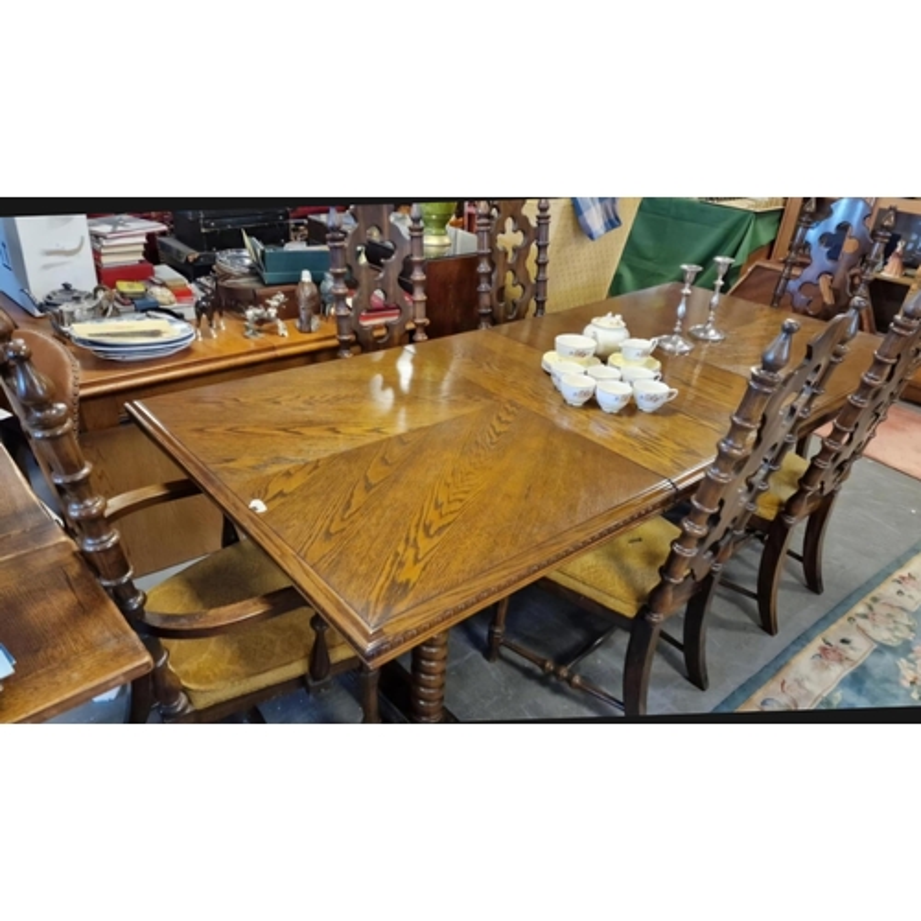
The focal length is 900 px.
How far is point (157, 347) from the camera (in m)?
2.156
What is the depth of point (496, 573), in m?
1.534
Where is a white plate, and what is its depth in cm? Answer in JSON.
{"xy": [137, 341], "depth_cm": 214.3}
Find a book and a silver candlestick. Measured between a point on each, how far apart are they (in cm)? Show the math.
Book: at (124, 227), depth ~ 247.9 cm
Silver candlestick: at (676, 336), depth ~ 241.8 cm
Offset in the image plane ~ 153.1 cm
Depth offset = 247.9 - 241.8 = 6.1 cm
Straight-line distance = sqrt(offset in the image plane**2 + depth offset**2) = sqrt(153.1**2 + 6.1**2) = 153.2 cm
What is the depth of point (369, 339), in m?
2.406
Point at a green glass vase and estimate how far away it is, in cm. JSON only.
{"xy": [437, 227], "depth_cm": 274.2}
